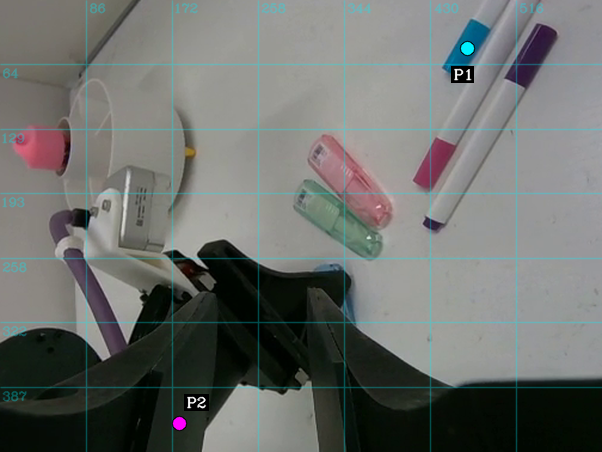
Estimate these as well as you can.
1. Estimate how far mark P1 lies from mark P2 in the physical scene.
Somewhere around 265 millimetres.
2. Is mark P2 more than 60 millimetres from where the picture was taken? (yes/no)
Yes.
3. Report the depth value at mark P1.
I'd say 279 millimetres.
